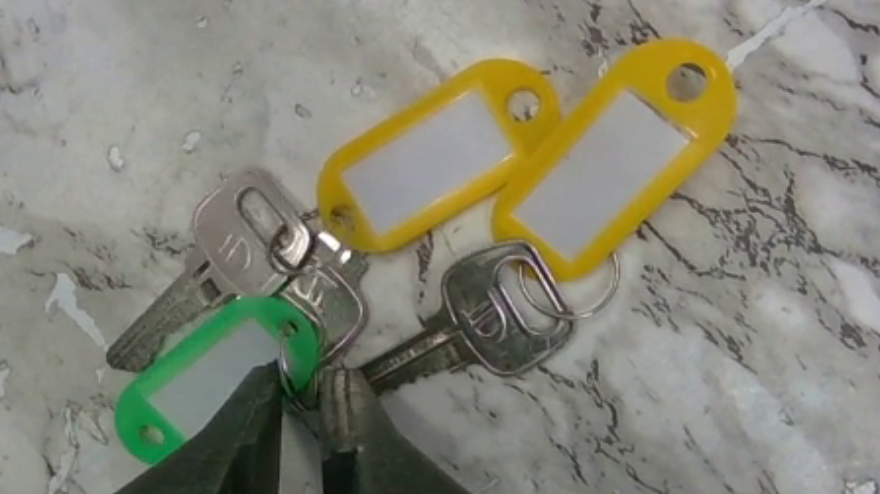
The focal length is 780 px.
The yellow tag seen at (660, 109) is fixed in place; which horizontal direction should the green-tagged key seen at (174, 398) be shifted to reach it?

right

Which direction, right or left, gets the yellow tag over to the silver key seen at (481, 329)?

left

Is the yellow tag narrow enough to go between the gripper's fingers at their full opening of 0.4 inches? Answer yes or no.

no

